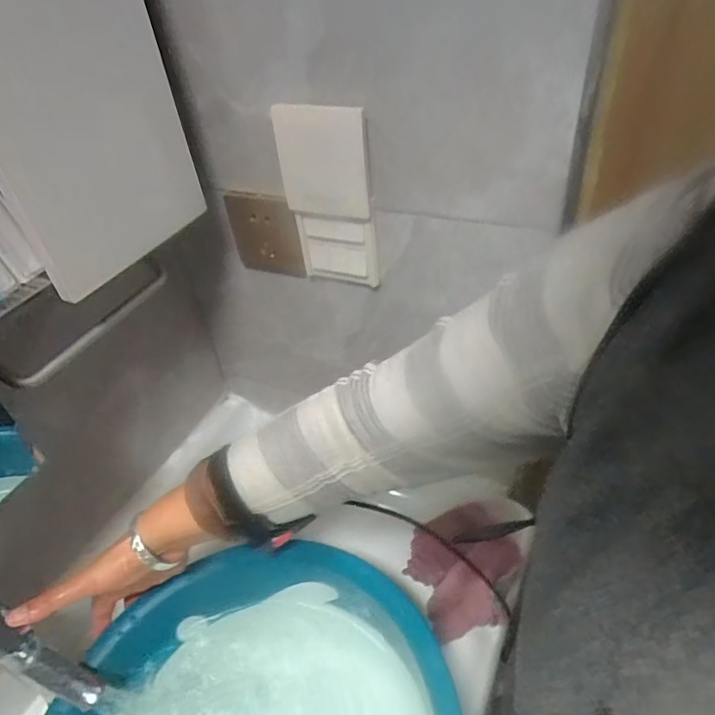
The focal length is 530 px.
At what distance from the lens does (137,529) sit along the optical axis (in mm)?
483

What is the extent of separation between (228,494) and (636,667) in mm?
325

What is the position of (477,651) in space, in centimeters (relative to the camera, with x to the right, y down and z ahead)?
(12.9, 31.5, 56.9)

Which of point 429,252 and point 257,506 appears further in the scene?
point 429,252

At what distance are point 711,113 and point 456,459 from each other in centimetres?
42.0

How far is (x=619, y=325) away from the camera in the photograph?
0.225 metres

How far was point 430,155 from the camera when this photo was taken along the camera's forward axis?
432mm

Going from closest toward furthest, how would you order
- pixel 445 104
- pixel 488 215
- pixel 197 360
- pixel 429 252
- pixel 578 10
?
pixel 578 10 < pixel 445 104 < pixel 488 215 < pixel 429 252 < pixel 197 360

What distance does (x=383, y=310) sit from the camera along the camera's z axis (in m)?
0.569

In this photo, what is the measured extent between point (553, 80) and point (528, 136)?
4.1 centimetres

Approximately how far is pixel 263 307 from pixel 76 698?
1.390ft

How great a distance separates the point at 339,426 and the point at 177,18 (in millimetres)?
280

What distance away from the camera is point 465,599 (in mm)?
597

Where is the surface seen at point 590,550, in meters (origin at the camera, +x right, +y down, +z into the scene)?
(0.107, 0.089, 0.245)

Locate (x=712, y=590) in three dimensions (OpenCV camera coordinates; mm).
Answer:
(122, 80, 183)

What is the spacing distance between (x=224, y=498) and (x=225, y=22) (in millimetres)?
352

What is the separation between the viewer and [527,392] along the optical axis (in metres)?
0.279

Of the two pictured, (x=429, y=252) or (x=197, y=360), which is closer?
(x=429, y=252)

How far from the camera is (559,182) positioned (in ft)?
1.371

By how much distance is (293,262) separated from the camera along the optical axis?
59.8 centimetres

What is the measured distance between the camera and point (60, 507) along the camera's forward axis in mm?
640

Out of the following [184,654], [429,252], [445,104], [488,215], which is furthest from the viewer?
[184,654]
